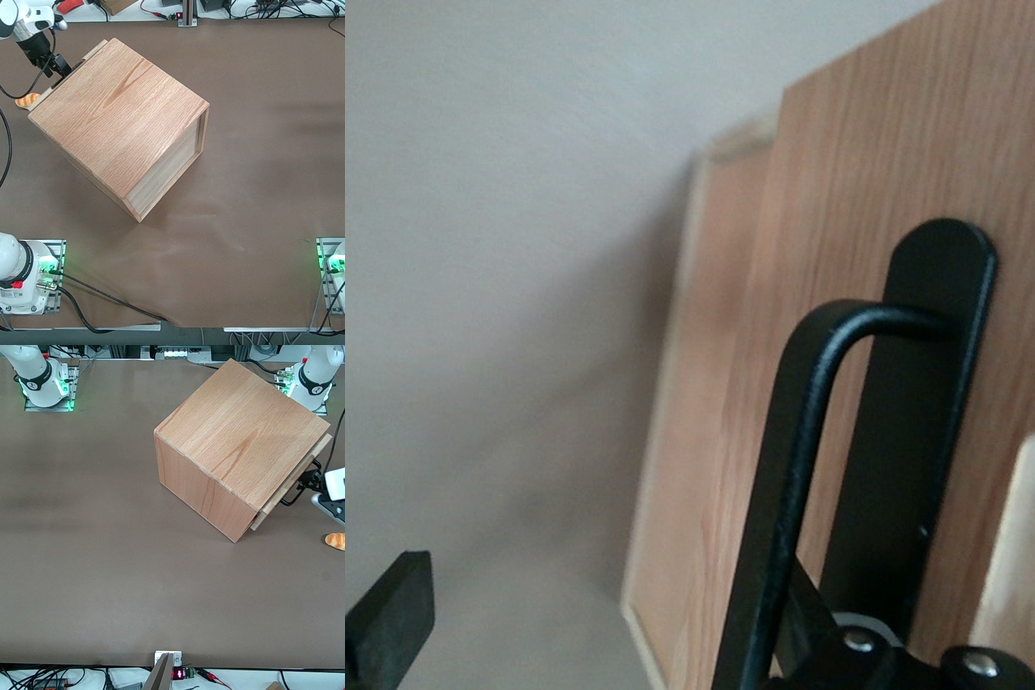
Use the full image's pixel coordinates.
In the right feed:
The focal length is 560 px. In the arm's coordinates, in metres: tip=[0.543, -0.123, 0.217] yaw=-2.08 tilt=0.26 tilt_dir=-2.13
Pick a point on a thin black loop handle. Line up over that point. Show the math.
Thin black loop handle: at (803, 461)
Going straight down, the gripper lands at: (533, 385)
Offset right in the picture: about 0.034 m
Offset up in the picture: about 0.038 m (measured in the arm's xy plane; from this camera angle, the point appears below the landing spot)
Picture right, in the arm's axes = (cos(yaw), sin(yaw)) = (cos(-2.08), sin(-2.08)) = (-0.487, -0.873)
Picture up, in the arm's axes = (-sin(yaw), cos(yaw)) = (0.873, -0.487)
Move = offset right * picture right + offset up * picture up = 0.034 * (-0.487, -0.873) + 0.038 * (0.873, -0.487) = (0.017, -0.048) m
New position = tip + move = (0.543, -0.123) + (0.017, -0.048) = (0.560, -0.171) m
Distance to move = sqrt(0.017^2 + (-0.048)^2) = 0.051 m
Lined up before moving (within 0.02 m)? 0.051 >= 0.02, so no
